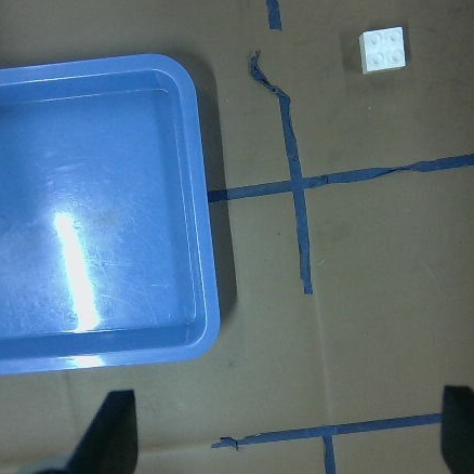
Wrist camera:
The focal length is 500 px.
Quick check: fingertips to the blue tray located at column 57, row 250, along the approach axis, how far?
a. 31 centimeters
b. 6 centimeters
c. 14 centimeters
a
What left-right shift would put the TCP in line with the blue tray?
a. left: 19 centimeters
b. right: 19 centimeters
a
